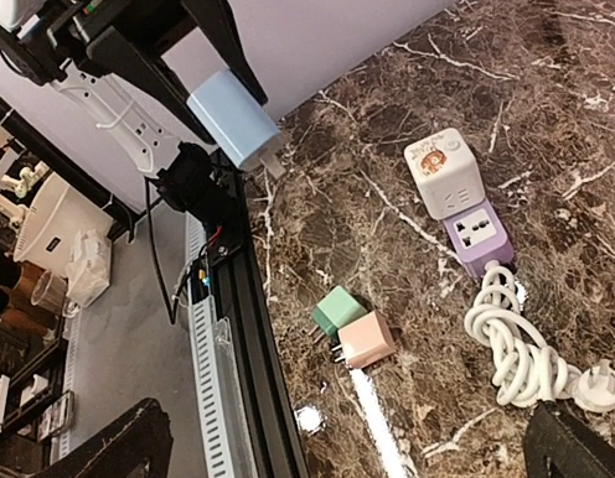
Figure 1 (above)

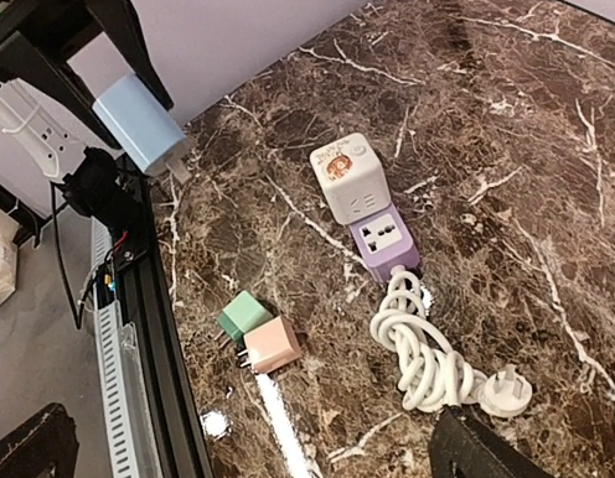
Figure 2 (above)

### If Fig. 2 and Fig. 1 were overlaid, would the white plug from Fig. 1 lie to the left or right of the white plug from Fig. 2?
right

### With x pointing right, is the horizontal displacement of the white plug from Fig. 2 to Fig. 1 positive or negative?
positive

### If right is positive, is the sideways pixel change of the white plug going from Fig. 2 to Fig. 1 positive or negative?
positive

